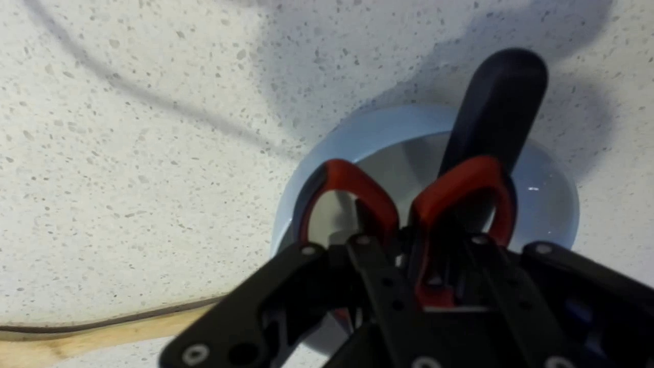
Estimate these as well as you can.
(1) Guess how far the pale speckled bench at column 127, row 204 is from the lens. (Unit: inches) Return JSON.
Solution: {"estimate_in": 9.0}
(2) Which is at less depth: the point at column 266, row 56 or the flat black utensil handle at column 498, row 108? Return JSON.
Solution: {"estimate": "flat black utensil handle at column 498, row 108"}
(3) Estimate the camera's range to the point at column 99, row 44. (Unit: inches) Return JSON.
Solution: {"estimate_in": 7.1}
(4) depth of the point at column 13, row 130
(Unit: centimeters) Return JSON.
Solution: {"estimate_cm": 19.4}
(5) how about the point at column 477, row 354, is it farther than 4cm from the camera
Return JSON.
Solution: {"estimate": true}
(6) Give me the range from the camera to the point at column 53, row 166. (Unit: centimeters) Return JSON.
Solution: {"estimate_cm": 20.9}
